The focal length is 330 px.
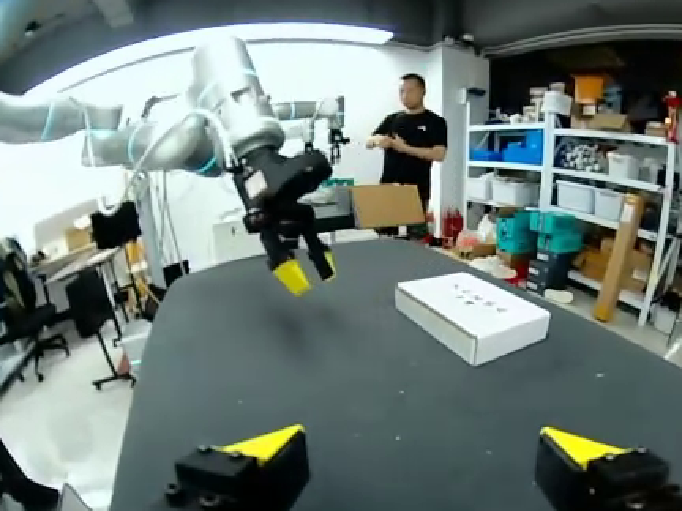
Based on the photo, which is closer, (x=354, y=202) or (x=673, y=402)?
(x=673, y=402)

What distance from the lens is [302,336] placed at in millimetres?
480

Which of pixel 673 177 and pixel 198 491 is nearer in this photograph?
pixel 198 491

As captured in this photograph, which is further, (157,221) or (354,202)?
(157,221)

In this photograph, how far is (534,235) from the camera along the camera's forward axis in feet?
8.397

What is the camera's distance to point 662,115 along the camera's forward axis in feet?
4.306

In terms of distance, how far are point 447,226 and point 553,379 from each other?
361.3 cm

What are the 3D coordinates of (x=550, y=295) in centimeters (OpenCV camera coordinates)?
(162.4, 28.1, 220.4)

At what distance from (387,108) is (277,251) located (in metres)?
3.594

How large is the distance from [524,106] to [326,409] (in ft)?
12.474

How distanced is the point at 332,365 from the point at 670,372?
1.559 feet

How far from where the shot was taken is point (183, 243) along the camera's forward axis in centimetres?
325.7

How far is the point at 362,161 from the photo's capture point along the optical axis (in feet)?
11.704

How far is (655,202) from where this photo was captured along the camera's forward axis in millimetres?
1595

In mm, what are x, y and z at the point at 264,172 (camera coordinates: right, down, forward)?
(-97, -102, 392)

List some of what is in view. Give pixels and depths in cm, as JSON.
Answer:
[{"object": "box", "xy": [472, 313], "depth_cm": 41.5}]

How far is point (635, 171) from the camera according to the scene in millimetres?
1730

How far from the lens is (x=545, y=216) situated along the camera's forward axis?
2.234 m
